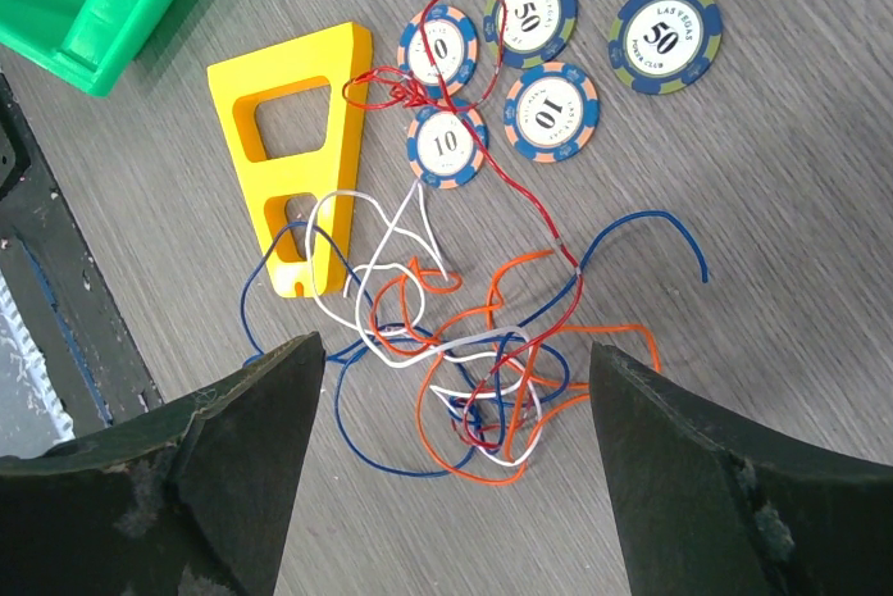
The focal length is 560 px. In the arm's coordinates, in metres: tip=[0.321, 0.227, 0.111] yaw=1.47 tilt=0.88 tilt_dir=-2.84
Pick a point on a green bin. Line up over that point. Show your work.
Green bin: at (74, 24)
Spot straight below the gripper: (555, 309)
Gap right in the image ~ -0.251 m
Gap up in the image ~ 0.143 m
Image right, in the arm's axes = (cos(yaw), sin(yaw)) = (cos(1.47), sin(1.47)) = (0.101, 0.995)
Image up, in the arm's axes = (-sin(yaw), cos(yaw)) = (-0.995, 0.101)
Move = gap right * image right + gap up * image up = -0.251 * (0.101, 0.995) + 0.143 * (-0.995, 0.101) = (-0.168, -0.235) m
New position = tip + move = (0.321, 0.227) + (-0.168, -0.235) = (0.153, -0.008) m
Distance to move = sqrt((-0.168)**2 + (-0.235)**2) = 0.289 m
Already lined up (within 0.02 m)? 0.289 >= 0.02, so no
